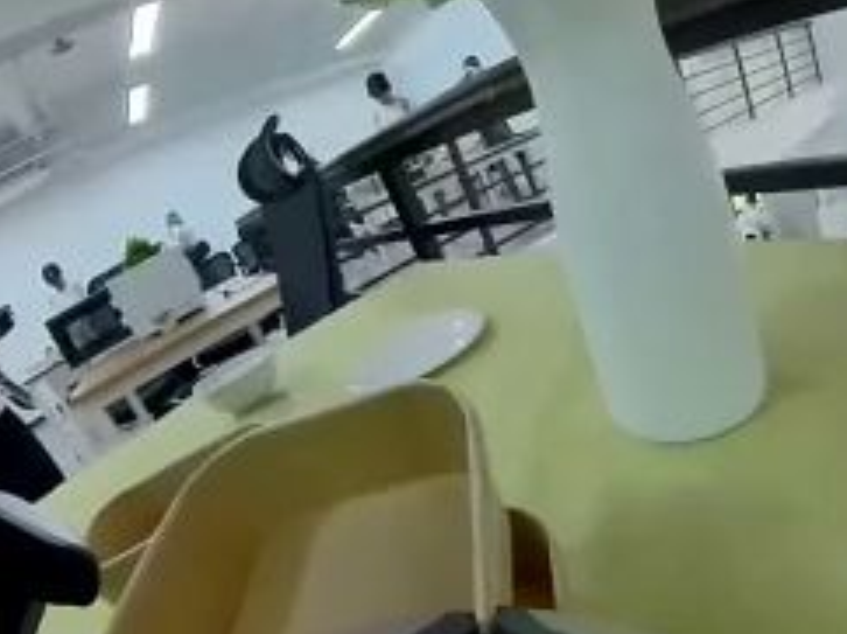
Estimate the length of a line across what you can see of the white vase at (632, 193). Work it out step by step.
Physical span ≈ 7.6 cm
Edges: (559, 215), (717, 168)
Span in pixels = √((717 - 559)² + (215 - 168)²) = 165 px
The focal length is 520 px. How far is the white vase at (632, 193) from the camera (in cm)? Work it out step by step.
Depth = focal length × physical span / span in pixels = 520 × 7.6 / 165 = 24.0 cm
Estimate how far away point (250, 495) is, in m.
0.169
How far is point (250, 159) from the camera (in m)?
1.209
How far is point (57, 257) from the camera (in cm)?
369.2
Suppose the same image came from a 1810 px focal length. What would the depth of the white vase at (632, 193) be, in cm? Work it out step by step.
Depth = focal length × physical span / span in pixels = 1810 × 7.6 / 165 = 83.4 cm
